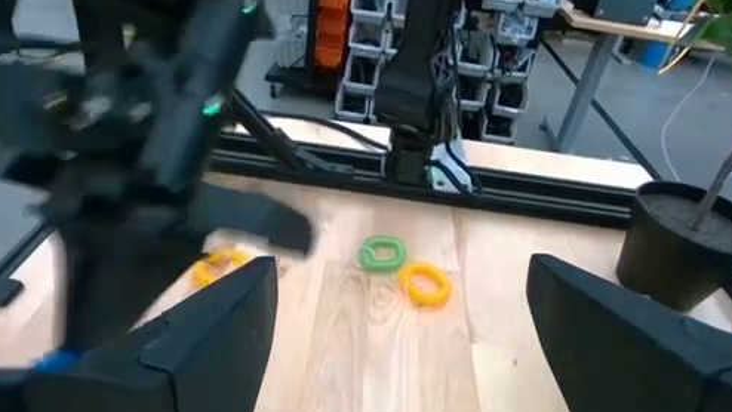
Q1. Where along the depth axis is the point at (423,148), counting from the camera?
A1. ~576 millimetres

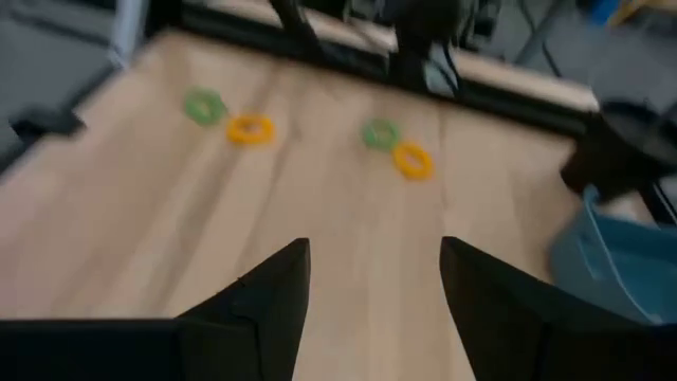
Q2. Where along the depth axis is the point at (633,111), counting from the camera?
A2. ~430 millimetres

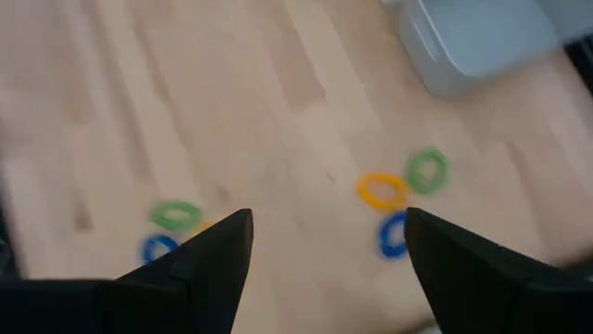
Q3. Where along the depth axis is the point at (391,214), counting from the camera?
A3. ~348 millimetres

